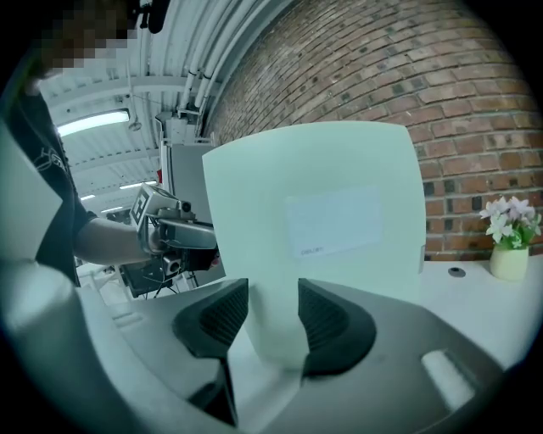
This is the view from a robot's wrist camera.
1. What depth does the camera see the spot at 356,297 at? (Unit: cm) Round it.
6 cm.
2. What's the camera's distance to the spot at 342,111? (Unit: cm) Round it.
40 cm.
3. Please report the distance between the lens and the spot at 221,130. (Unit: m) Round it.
1.33 m.
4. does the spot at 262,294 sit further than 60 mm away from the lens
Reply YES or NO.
YES.
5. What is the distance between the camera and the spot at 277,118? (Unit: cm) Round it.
66 cm.
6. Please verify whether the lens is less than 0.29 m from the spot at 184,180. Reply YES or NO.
NO.
